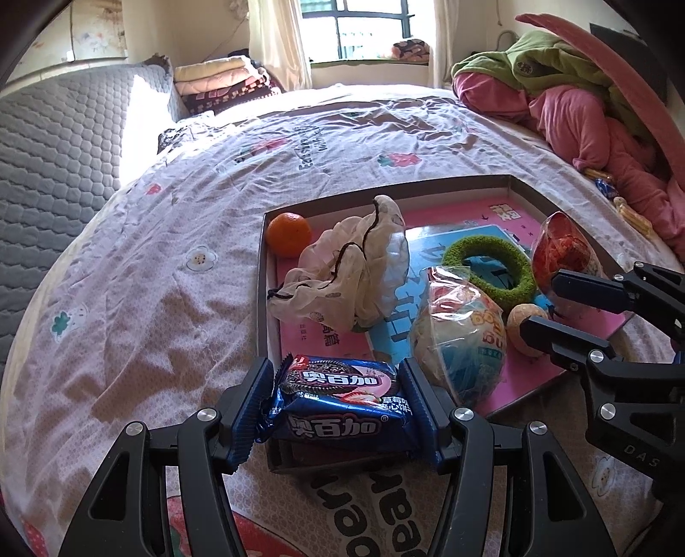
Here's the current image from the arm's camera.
1. How much farther off is the crumpled cloth bag @ (351,279) than the blue cookie packet @ (343,407)?
1) 2.7 cm
2) 5.7 cm
2) 5.7 cm
2. camera-to-pink flowered sheet @ (150,279) minus camera-to-spot at pixel (368,439)?
1) 29.9 cm
2) 65.5 cm
3) 13.6 cm
3) 13.6 cm
3. Need to know if the shallow pink tray @ (510,182) is further from the camera than the spot at pixel (244,89).
1) No
2) Yes
1) No
